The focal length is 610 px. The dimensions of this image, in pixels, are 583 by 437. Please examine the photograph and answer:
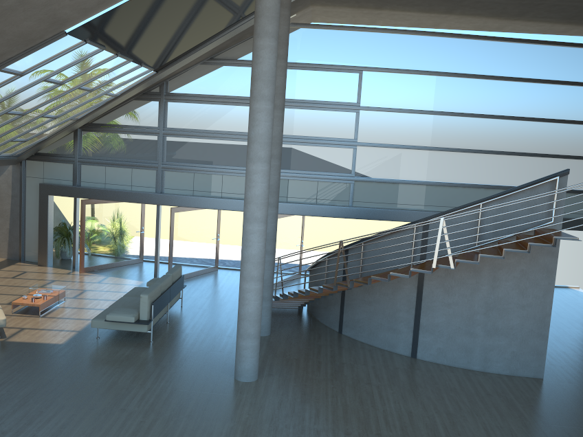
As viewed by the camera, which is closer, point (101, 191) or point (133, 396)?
point (133, 396)

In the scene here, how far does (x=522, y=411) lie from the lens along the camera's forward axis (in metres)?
9.28

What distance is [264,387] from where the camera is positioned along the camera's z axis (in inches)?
372

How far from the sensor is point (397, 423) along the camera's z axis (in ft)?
28.1

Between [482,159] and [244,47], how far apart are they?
6.69 meters

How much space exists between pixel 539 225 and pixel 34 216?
513 inches

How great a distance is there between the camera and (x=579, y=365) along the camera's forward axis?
456 inches

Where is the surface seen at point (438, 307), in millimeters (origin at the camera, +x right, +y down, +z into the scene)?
(2634, 1592, 11000)

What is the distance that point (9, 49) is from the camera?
28.9 feet

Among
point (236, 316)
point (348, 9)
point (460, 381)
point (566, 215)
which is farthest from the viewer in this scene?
point (566, 215)

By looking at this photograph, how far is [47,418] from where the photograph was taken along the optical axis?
26.0ft

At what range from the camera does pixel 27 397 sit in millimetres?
8502

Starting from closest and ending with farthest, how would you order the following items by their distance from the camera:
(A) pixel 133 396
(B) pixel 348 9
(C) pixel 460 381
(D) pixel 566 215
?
(A) pixel 133 396
(C) pixel 460 381
(B) pixel 348 9
(D) pixel 566 215

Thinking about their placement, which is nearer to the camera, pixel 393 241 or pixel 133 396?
pixel 133 396

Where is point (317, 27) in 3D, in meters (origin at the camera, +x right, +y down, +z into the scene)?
(0.65, -4.70, 15.03)

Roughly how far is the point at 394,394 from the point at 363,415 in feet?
3.29

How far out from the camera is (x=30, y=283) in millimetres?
14664

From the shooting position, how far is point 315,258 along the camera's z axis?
2030 cm

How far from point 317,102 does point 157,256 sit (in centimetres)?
580

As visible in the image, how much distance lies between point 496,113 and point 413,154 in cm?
235

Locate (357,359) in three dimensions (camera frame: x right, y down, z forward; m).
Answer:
(1.19, 2.53, 11.04)

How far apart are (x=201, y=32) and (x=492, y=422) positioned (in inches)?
355

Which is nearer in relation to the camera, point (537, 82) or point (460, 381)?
point (460, 381)
